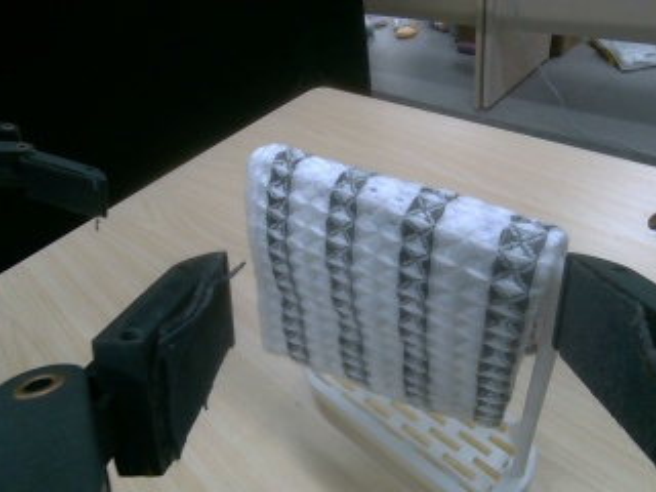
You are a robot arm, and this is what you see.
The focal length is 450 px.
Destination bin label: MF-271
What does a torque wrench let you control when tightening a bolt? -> It lets you control how much turning force is applied to the bolt.
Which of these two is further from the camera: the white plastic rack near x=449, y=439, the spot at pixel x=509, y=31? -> The spot at pixel x=509, y=31.
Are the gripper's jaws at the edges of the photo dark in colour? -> Yes, the gripper's jaws are dark.
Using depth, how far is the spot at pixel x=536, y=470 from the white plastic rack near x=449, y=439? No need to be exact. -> About 53mm.
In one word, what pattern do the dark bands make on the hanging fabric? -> Stripes
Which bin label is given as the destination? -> Bin MF-271
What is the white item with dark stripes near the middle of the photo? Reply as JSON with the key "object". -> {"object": "cloth"}
